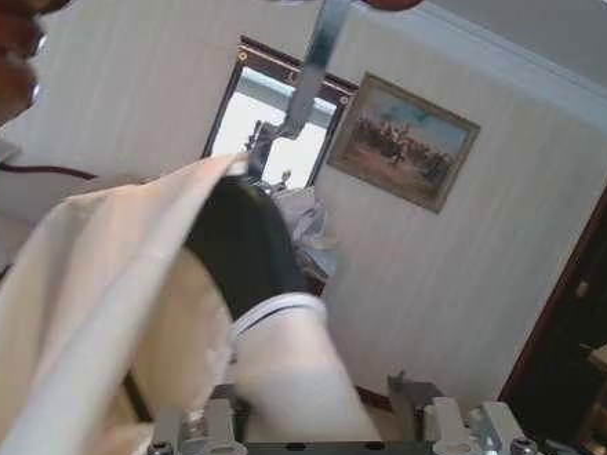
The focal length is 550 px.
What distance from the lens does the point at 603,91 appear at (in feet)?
11.41

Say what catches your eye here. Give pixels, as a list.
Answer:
- thin metal hook (323, 29)

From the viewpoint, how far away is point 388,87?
3367mm

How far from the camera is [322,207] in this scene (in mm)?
3055

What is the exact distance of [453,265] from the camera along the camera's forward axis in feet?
11.71

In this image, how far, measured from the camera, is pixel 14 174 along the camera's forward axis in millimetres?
3133

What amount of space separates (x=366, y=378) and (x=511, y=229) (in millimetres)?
1373

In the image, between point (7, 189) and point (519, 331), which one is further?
point (519, 331)

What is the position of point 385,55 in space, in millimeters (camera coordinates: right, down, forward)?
(490, -1023, 3345)

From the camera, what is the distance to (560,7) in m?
2.69

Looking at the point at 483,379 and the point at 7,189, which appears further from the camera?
the point at 483,379

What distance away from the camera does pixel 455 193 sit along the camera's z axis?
3.50 meters

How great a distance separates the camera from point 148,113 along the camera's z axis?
327.7cm

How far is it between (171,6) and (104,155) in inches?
37.31

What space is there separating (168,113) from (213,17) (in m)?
0.61

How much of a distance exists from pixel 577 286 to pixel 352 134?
1.75 m

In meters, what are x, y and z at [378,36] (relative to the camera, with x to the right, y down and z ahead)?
(0.445, -1.130, 3.326)
